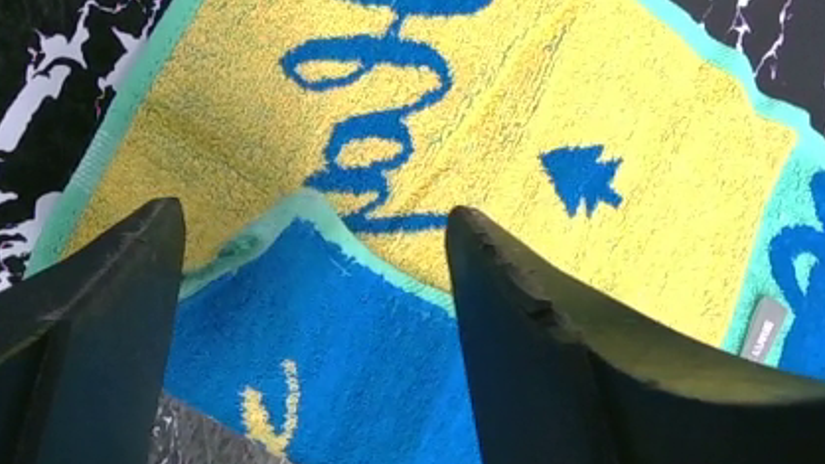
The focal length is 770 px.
Q: How far should the end effector advance along its axis to be level with the grey label, in cm? Tell me briefly.
A: About 5.5 centimetres along the axis.
Q: side-to-side offset of the towel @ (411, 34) from fingertips
Use cm. Tell me briefly.
A: Approximately 2.6 centimetres right.
Q: The grey label: left or right of the hand? Tell me briefly.
A: Going by the photo, right.
